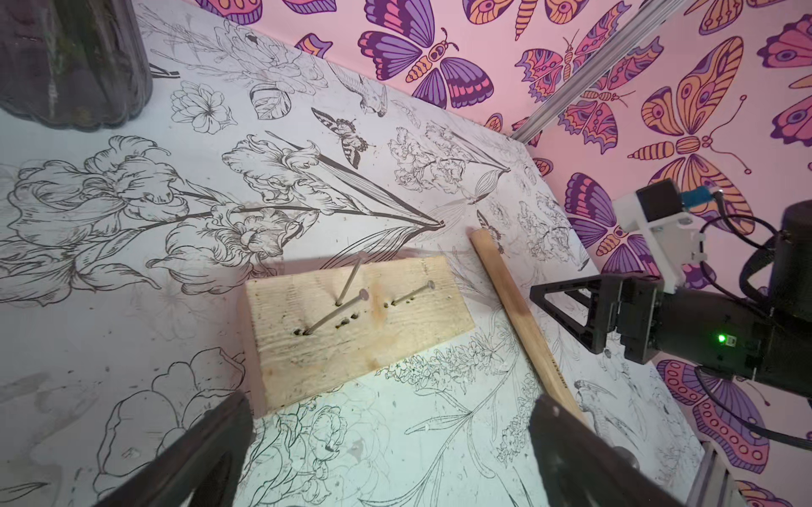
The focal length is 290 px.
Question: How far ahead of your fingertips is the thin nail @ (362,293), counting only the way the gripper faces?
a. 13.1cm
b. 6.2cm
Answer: a

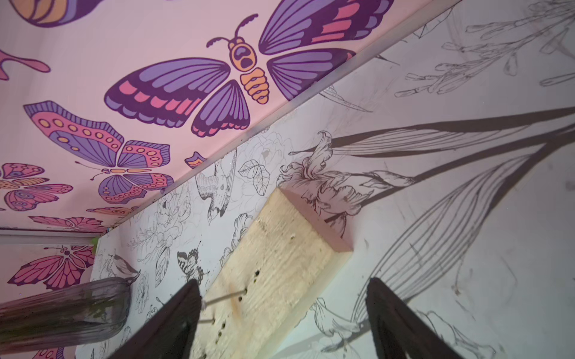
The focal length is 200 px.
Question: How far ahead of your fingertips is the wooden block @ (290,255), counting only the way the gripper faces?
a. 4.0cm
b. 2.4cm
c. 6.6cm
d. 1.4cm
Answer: c

